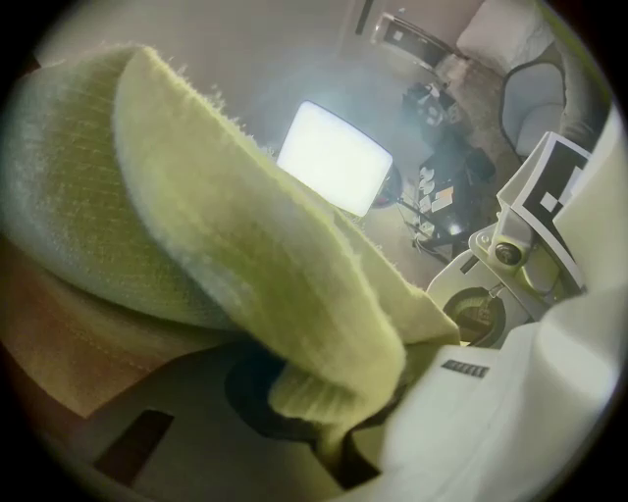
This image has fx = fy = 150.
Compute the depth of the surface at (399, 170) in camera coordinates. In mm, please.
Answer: 1325 mm.
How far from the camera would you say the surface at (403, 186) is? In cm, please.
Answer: 129.0 cm.
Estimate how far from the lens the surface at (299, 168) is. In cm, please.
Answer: 46.6 cm.
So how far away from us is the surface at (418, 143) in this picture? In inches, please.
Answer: 53.7 in.
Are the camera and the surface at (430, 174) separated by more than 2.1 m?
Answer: No.
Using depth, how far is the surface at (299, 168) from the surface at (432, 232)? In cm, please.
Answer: 115.9 cm.
